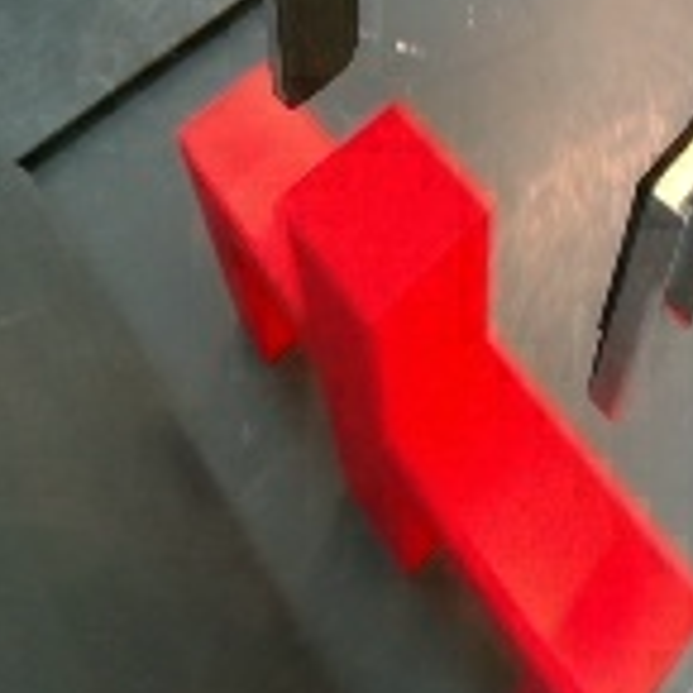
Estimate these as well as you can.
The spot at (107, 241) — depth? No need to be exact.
approx. 11 in
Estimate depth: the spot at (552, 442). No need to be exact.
approx. 6 in
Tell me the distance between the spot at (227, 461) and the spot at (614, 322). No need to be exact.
approx. 6 in
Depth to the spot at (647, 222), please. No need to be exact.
approx. 4 in
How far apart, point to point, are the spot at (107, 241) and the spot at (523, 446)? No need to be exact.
approx. 7 in
